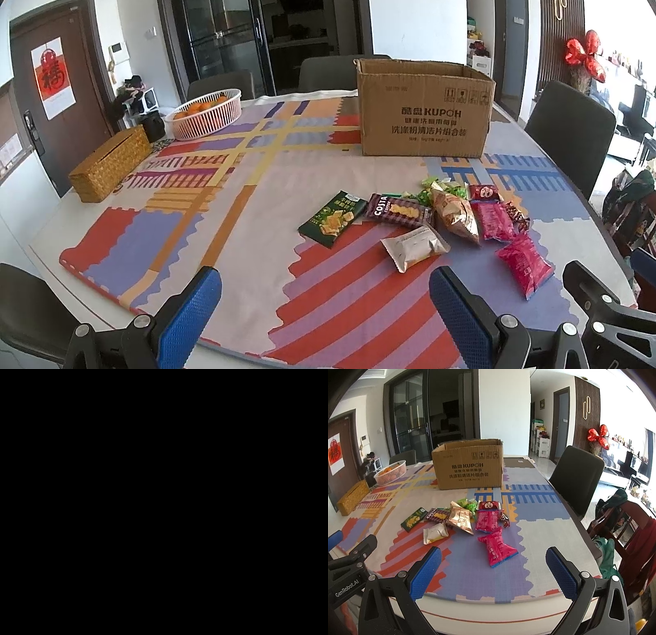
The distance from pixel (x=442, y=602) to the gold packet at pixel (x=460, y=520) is 17 centimetres.
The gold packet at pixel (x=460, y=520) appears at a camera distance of 26 centimetres.
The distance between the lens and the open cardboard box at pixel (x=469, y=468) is 38 centimetres.
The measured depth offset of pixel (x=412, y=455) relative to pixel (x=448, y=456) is 46 centimetres.
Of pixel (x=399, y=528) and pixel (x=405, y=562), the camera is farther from pixel (x=399, y=528).
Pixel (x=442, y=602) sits 16 centimetres from the camera.
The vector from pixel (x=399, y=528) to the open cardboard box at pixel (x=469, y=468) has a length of 29 centimetres.
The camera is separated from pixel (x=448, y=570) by 21 centimetres.
